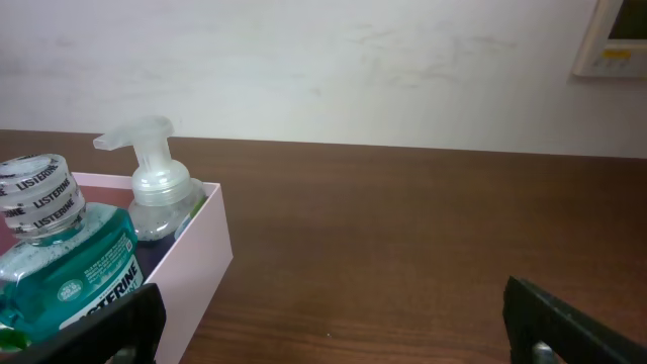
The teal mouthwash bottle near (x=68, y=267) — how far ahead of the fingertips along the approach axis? 6.0 cm from the fingertips.
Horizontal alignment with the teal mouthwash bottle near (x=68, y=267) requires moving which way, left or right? left
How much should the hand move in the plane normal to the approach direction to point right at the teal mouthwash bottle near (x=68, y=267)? It's 12.9 cm left and 3.8 cm down in the gripper's frame.
